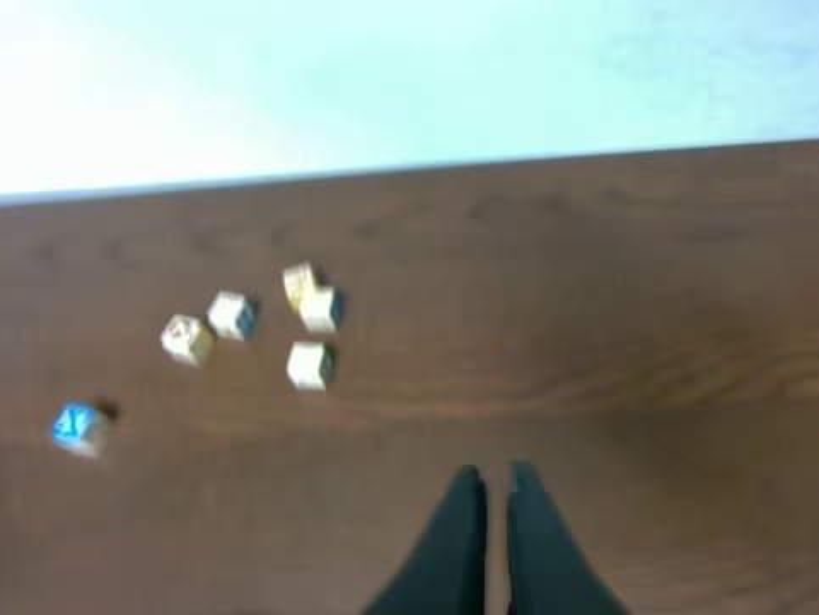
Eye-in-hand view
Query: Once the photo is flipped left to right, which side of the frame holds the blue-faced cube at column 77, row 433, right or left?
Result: Right.
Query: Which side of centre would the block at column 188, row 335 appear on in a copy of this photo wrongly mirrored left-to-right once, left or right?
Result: Right.
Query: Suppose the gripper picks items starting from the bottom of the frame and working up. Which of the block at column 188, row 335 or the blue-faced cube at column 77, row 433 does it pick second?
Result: The block.
